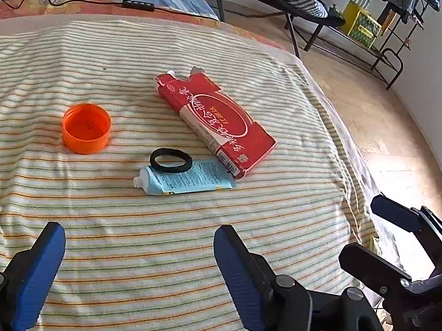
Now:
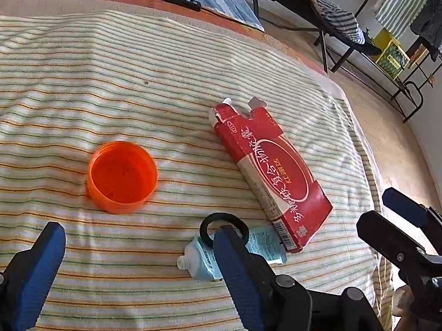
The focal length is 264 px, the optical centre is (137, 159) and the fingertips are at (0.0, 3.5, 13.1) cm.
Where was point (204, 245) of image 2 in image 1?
[154, 170]
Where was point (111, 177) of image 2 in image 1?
[80, 127]
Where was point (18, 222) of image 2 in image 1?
[16, 165]
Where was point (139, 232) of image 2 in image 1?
[103, 165]
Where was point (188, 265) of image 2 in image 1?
[142, 183]
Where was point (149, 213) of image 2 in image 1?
[110, 152]
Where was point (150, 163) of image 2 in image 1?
[106, 115]
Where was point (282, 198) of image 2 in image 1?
[220, 134]
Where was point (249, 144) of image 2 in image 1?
[186, 98]
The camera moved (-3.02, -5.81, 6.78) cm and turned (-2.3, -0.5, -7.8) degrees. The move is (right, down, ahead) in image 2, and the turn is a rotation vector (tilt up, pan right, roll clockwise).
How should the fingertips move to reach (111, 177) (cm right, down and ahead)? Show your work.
Same point in image 1: (80, 127)
Lens distortion: small
Without the rotation = (80, 127) rotated by (2.3, 0.5, 7.8) degrees = (88, 109)
Shift in y = 109 - 177 = -68 px
Pixels from centre = 109 - 159 = -50 px
Depth = (focal length × move down - pixels from centre × move ahead) / shift = (264 × (-5.81) - (-50) × 6.78) / (-68) = (-1533.84 - (-339)) / (-68) = -1194.84 / (-68) = 17.6 cm
Right of the camera = (x - centre x) × depth / focal length = (111 - 137) × 17.6 / 264 = -1.7 cm
Down from the camera = (y - centre y) × depth / focal length = (177 - 159) × 17.6 / 264 = 1.2 cm
From the fingertips = (right, down, depth) - fingertips = (-1.7, 1.2, 17.6) - (0.0, 3.5, 13.1) = (-1.7, -2.3, 4.5) cm
Is that point where the fingertips would close? no
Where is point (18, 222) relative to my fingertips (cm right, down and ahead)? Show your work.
Same point in image 1: (16, 165)
Lens distortion: too large to triangulate
Depth ≈ 15.2 cm
Right of the camera ≈ -7.5 cm
Down from the camera ≈ 4.0 cm
From the fingertips = (right, down, depth) - fingertips = (-7.5, 4.0, 15.2) - (0.0, 3.5, 13.1) = (-7.5, 0.5, 2.1) cm
Is that point where the fingertips would close? no
